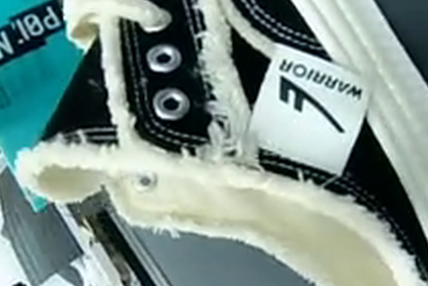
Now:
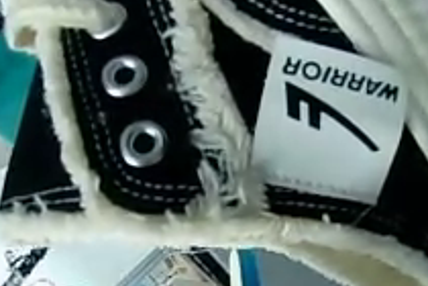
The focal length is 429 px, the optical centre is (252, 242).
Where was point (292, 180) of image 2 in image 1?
[277, 147]
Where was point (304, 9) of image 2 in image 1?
[299, 31]
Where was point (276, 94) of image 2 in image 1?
[272, 84]
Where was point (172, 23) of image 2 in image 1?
[203, 28]
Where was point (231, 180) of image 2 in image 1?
[232, 137]
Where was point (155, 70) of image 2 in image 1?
[187, 58]
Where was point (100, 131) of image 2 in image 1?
[140, 90]
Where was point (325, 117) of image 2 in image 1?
[306, 103]
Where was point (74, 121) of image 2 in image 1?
[122, 80]
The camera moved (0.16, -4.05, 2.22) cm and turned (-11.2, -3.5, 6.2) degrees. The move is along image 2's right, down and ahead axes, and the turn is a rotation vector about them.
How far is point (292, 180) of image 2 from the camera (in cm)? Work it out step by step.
Same point in image 1: (277, 147)
Lens distortion: small
With the camera's turn undone = (277, 147) rotated by (11.2, 3.5, -6.2) degrees = (290, 49)
Parallax in y = 49 - 180 = -131 px
Pixels from centre = 49 - 242 = -193 px
Depth = (focal length * move down - pixels from centre * move ahead) / parallax = (429 * (-4.05) - (-193) * 2.22) / (-131) = (-1737.45 - (-428.46)) / (-131) = -1308.99 / (-131) = 10.0 cm
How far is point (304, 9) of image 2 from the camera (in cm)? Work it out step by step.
Same point in image 1: (299, 31)
Lens distortion: too large to triangulate
Depth ≈ 9.1 cm
